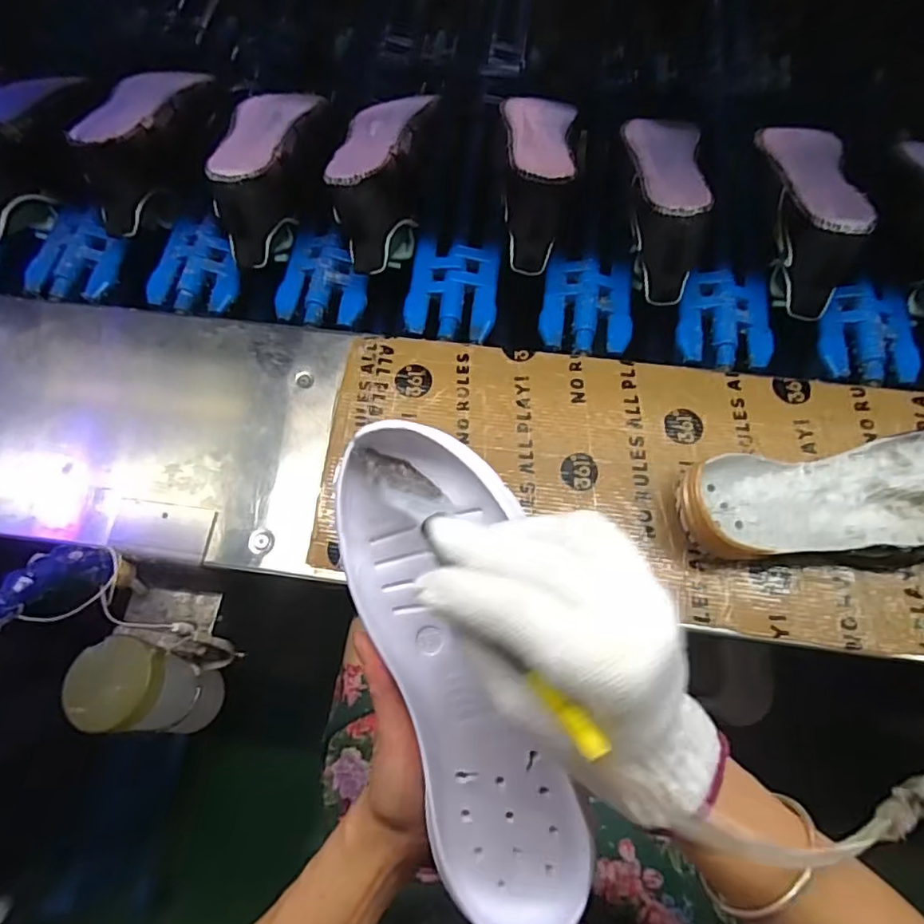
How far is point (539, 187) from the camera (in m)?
0.550
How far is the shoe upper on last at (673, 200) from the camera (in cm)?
59.0
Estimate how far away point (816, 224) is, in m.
0.546
